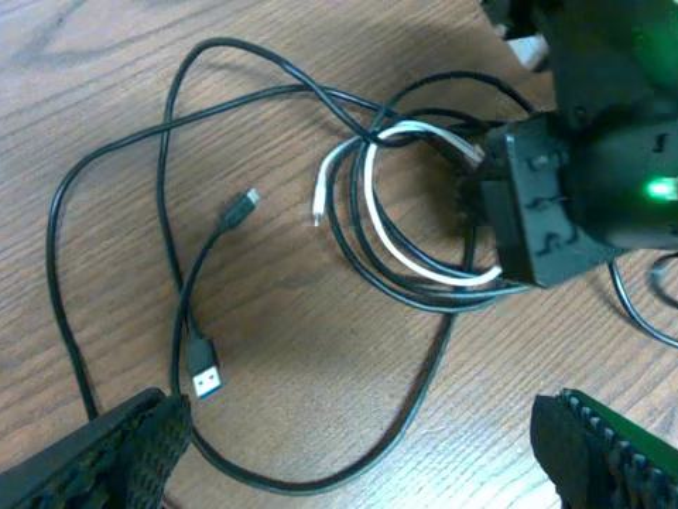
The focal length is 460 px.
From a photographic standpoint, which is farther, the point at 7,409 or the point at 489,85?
the point at 489,85

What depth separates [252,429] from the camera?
0.792 feet

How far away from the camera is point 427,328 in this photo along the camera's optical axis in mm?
256

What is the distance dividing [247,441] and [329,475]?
0.150 ft

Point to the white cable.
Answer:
(407, 127)

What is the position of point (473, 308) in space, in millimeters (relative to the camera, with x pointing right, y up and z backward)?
(75, -30, -252)

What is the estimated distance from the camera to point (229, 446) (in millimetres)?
239

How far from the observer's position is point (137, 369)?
252mm

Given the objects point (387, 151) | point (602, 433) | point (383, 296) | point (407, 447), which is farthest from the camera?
point (387, 151)

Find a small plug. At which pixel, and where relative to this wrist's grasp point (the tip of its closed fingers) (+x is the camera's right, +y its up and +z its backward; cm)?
(240,208), offset (-6.3, 6.1, -18.3)

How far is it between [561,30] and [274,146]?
182 mm

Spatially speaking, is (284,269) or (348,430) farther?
(284,269)

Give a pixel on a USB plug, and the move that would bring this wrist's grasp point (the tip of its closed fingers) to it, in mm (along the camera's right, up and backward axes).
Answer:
[204,381], offset (-76, -33, -152)

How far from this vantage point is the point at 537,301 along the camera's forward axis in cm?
26.0

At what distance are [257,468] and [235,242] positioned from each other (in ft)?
0.408

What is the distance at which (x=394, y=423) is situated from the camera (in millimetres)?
240

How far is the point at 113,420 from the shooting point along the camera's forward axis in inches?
3.08

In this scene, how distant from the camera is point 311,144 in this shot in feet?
0.970

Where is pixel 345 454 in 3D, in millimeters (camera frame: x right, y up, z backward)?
(3, -103, -236)

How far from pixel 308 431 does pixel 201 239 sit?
0.413 ft
